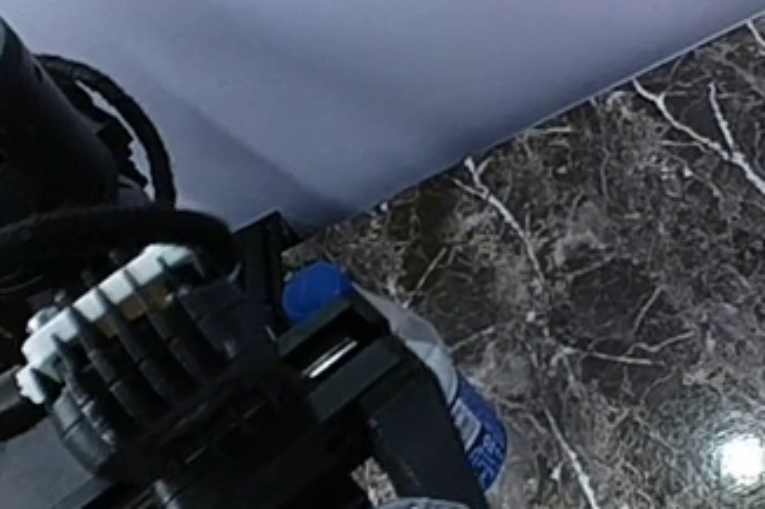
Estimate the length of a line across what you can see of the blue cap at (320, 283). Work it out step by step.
Actual size ≈ 2.9 cm
Opposite edges: (284, 306), (342, 270)
Size in pixels = √((342 - 284)² + (306 - 270)²) = 68 px
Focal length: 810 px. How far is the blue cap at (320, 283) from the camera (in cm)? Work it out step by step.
Distance from the camera = focal length · actual size / size in pixels = 810 · 2.9 / 68 = 34.5 cm
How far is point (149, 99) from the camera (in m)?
0.633
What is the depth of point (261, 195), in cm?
72.5
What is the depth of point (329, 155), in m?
0.717
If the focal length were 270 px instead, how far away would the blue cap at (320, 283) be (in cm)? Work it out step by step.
Distance from the camera = focal length · actual size / size in pixels = 270 · 2.9 / 68 = 11.5 cm
